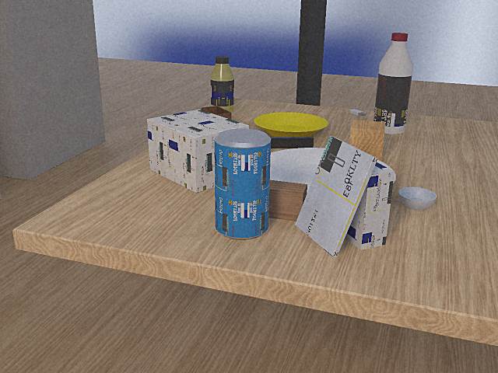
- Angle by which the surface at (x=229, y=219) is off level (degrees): 90
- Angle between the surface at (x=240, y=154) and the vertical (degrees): 0
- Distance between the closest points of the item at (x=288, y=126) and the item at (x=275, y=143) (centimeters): 2
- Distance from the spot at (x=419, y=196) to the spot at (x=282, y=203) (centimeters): 21
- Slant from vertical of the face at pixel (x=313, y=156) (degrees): 73
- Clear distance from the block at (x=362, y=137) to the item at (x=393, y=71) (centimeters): 12
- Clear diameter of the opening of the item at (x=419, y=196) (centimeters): 5
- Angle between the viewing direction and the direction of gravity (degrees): 68
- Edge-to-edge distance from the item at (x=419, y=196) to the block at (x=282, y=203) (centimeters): 13
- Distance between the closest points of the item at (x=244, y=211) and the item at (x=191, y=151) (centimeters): 10
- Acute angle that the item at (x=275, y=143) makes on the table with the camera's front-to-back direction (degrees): 85
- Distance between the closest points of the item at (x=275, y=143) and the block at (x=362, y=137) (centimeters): 7
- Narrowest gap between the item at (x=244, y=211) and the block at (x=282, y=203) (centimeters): 1
